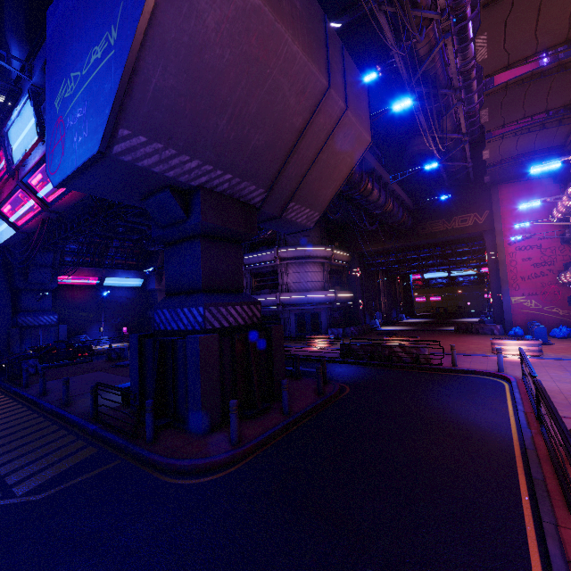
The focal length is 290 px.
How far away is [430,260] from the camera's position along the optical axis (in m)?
32.8

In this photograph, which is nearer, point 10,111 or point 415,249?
point 10,111

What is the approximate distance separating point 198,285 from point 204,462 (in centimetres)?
513

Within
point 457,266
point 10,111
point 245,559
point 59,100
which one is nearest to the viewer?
point 245,559

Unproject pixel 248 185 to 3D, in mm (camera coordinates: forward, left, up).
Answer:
(10438, 1354, 3669)

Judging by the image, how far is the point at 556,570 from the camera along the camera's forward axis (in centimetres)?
353

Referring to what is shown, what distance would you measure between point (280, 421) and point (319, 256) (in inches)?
862

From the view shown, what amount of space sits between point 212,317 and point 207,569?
19.9 feet

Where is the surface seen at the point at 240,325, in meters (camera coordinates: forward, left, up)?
(10.12, 1.60, -1.41)

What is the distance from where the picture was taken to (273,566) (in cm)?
400

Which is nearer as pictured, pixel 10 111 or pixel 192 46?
pixel 192 46

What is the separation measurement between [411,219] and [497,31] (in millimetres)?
19352

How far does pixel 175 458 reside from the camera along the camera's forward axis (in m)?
6.74

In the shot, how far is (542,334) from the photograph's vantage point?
1848 cm

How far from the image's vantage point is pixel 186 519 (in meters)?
4.99

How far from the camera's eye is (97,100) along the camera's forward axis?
6.89 meters

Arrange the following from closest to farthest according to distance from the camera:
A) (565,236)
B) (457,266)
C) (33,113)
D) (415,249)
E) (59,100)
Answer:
(59,100), (33,113), (565,236), (415,249), (457,266)

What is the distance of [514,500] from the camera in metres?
5.04

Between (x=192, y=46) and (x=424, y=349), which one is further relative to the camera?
(x=424, y=349)

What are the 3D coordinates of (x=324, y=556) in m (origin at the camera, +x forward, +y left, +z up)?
(4.12, -0.56, -3.91)

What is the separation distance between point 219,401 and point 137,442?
2280 mm

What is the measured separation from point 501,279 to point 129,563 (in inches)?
1117

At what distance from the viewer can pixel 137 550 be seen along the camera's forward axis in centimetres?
441
